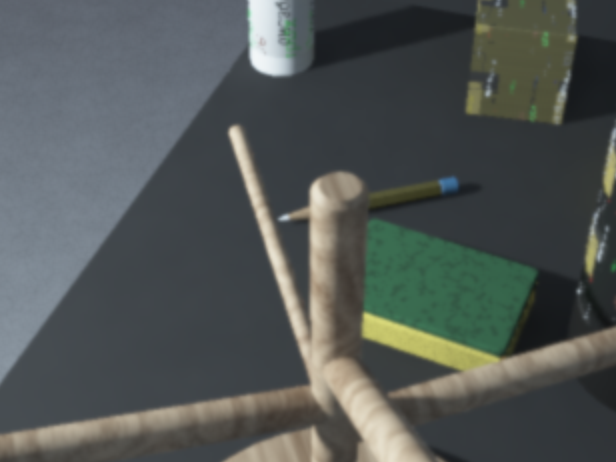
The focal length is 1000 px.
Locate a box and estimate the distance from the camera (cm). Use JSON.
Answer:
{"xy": [523, 33], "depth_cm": 63.8}

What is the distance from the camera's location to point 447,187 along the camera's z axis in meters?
0.619

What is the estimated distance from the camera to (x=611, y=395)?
0.496 meters

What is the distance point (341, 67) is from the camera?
73.5 centimetres

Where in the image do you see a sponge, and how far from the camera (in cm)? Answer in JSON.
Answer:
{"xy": [443, 299], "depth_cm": 52.6}

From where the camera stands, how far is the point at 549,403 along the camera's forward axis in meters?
0.506

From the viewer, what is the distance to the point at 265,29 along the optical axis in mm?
703

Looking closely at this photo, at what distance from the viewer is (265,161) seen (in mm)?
653

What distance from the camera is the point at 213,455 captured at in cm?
49.0

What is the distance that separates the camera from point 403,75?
727mm
